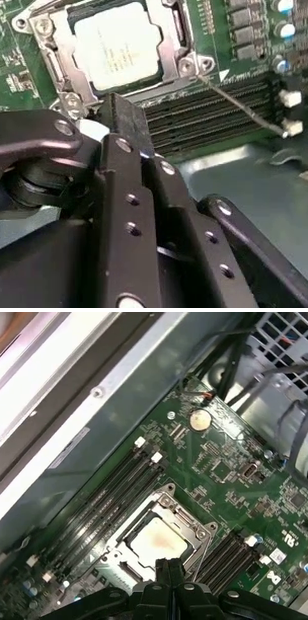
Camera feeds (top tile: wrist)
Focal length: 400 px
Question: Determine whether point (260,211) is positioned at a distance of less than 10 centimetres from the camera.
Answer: No

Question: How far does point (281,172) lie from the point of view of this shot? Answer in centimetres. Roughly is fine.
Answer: 25 centimetres

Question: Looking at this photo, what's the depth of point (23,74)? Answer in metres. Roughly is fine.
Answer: 0.23 metres

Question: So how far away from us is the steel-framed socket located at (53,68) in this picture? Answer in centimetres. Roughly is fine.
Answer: 22 centimetres

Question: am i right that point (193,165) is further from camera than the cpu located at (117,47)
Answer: Yes

